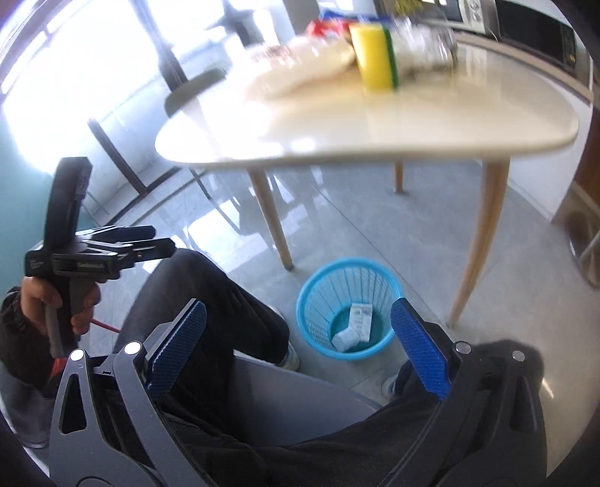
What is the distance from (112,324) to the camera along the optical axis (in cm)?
109.5

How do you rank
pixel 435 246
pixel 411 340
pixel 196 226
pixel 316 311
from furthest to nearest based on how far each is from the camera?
pixel 196 226, pixel 435 246, pixel 316 311, pixel 411 340

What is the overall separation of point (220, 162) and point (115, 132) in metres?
3.287

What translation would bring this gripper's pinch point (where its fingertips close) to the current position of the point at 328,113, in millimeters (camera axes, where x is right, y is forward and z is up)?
(19, 3, 116)

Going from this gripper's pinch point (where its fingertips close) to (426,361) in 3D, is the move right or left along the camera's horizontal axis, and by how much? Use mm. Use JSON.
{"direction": "right", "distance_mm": 48}

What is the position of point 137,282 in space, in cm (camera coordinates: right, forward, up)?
(-107.7, 125.6, -30.4)

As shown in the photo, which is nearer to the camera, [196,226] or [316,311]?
[316,311]

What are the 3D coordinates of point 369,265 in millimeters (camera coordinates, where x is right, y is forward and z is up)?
(194, 595, -74)

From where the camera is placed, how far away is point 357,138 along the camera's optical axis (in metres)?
0.103

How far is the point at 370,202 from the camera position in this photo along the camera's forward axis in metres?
1.062

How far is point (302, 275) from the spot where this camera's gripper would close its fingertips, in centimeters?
81.5

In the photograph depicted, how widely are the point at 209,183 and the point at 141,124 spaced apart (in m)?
1.774

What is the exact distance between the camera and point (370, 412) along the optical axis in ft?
0.742

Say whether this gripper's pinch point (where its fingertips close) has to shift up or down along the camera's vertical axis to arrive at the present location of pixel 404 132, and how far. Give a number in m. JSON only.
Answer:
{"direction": "up", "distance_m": 0.088}

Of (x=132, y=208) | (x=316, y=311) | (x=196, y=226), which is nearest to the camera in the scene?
(x=316, y=311)

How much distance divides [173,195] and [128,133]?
5.093 ft

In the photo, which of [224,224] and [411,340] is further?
[224,224]

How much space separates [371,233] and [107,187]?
335.3cm

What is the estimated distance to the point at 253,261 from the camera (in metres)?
1.061

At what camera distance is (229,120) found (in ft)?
0.610

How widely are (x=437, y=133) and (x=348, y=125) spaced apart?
0.161ft

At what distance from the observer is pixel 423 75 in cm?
13.7

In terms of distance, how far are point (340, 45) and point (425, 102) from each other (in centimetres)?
12.8

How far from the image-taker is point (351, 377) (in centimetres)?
63.6

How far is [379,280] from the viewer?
1.987 feet

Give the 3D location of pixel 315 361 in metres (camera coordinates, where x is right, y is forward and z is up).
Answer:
(0.062, 0.707, -0.424)

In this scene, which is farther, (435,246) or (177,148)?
(435,246)
